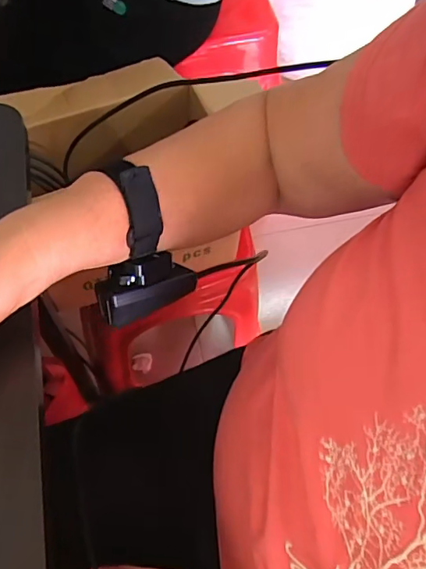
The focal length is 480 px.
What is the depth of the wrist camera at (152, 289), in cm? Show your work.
Edge pixels: (101, 313), (196, 272)
True span: about 7.4 cm
Span in pixels = sqrt((196 - 101)^2 + (313 - 272)^2) = 103 px
Distance = focal length * true span / span in pixels = 480 * 7.4 / 103 = 34.5 cm
